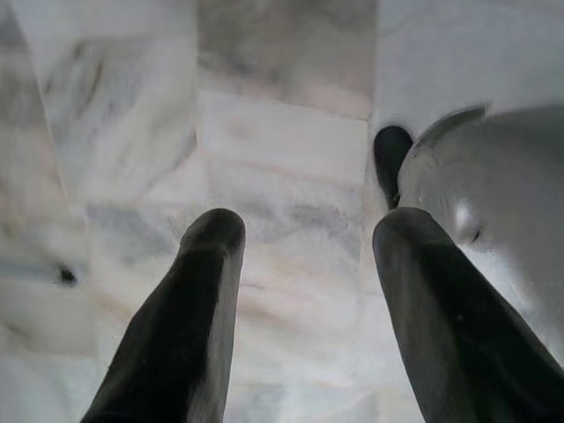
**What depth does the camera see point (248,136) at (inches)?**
23.2 inches.

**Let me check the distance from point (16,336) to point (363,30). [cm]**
95.9 centimetres.

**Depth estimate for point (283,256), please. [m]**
0.622 metres.

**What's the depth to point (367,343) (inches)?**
24.6 inches.

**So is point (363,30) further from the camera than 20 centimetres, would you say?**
Yes.

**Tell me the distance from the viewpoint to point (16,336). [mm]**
804 millimetres.

